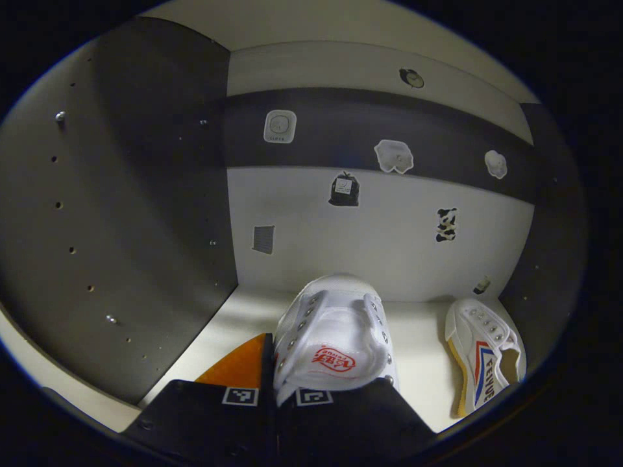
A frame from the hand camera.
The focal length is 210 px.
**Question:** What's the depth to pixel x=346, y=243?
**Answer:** 25.9 cm

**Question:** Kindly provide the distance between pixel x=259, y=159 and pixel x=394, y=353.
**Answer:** 30.8 cm

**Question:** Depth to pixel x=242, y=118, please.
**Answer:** 20.8 cm

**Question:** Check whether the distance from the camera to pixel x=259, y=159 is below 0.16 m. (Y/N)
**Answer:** N

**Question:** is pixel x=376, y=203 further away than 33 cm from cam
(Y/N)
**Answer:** N

